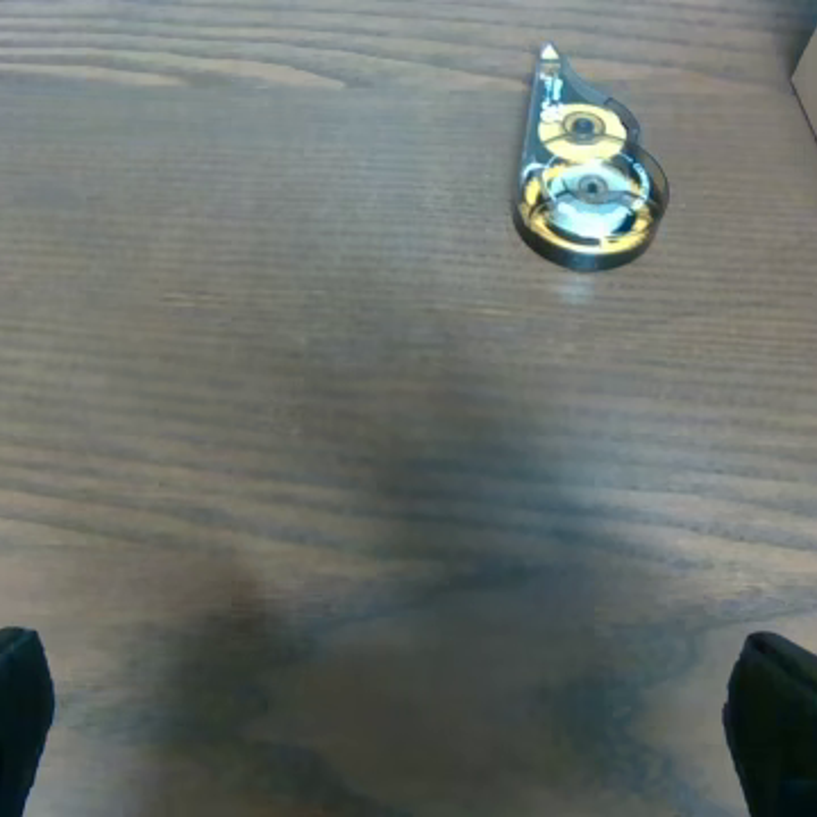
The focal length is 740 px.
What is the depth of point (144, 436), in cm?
20.5
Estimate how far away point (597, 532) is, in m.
0.189
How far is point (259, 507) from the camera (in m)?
0.194
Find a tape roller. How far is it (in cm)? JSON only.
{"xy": [591, 200], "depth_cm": 22.7}
